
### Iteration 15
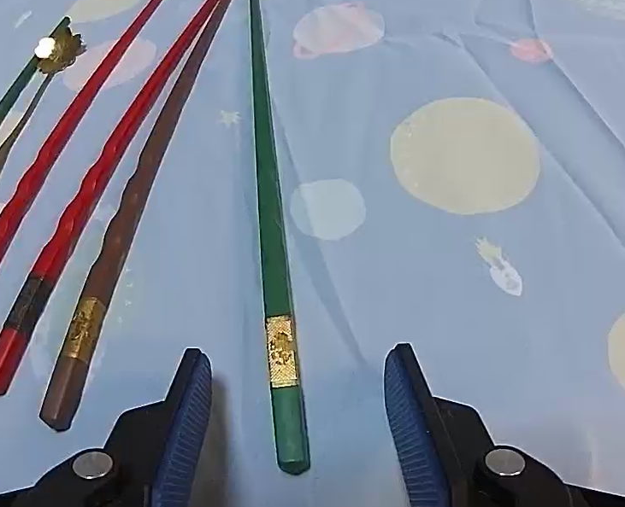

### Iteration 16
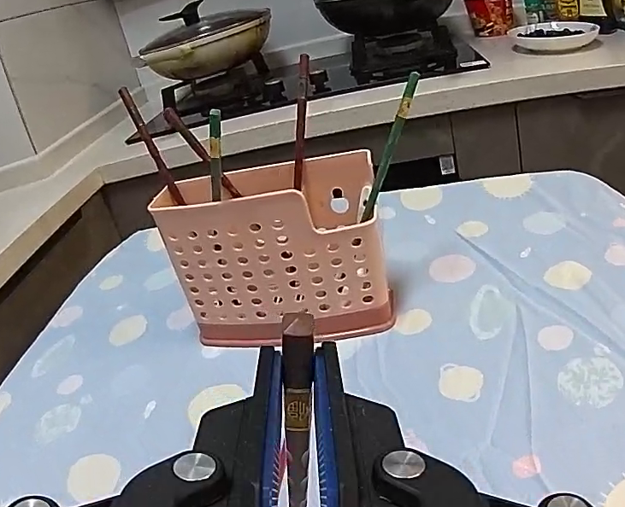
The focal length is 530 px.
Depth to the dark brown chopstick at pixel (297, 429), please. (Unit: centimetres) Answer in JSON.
{"result_cm": 12.1}
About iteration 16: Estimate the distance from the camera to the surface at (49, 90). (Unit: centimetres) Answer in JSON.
{"result_cm": 104.8}
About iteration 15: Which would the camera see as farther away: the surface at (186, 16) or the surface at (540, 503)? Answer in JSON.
{"result": "surface at (186, 16)"}
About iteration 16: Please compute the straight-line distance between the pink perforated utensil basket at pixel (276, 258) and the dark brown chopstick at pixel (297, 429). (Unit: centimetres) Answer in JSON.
{"result_cm": 31.0}
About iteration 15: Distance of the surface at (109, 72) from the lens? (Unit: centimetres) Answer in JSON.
{"result_cm": 22.5}
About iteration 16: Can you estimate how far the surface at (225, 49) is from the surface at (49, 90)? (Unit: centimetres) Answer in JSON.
{"result_cm": 41.3}
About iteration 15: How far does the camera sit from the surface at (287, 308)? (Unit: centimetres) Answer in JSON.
{"result_cm": 14.2}
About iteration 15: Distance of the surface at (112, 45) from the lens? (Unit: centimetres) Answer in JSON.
{"result_cm": 24.2}
